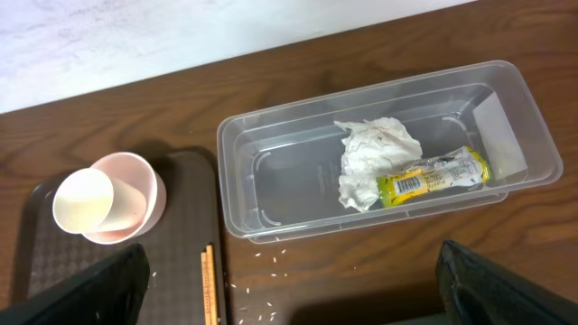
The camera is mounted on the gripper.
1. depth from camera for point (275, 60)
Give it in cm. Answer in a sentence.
In camera coordinates, point (275, 60) has a depth of 46 centimeters.
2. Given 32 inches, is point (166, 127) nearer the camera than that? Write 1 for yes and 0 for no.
1
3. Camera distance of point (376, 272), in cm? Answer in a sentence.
The depth of point (376, 272) is 35 centimeters.
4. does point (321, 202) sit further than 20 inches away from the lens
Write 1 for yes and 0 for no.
0
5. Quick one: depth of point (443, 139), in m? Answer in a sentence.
From where the picture was taken, point (443, 139) is about 0.38 meters away.
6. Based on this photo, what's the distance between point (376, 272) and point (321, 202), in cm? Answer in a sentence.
Taking depth into account, point (376, 272) and point (321, 202) are 11 centimeters apart.
